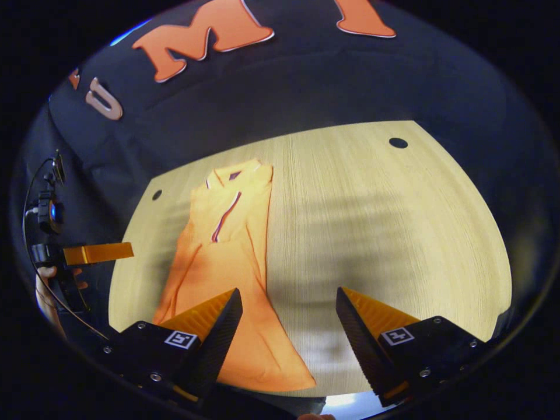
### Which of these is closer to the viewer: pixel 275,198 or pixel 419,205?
pixel 419,205

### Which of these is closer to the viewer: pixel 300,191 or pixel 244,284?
pixel 244,284

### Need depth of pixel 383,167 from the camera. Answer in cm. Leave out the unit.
37.4

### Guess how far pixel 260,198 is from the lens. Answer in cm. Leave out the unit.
43.0

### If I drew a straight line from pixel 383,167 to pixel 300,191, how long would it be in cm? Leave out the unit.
20.6

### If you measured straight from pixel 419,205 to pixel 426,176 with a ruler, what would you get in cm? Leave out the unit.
9.8

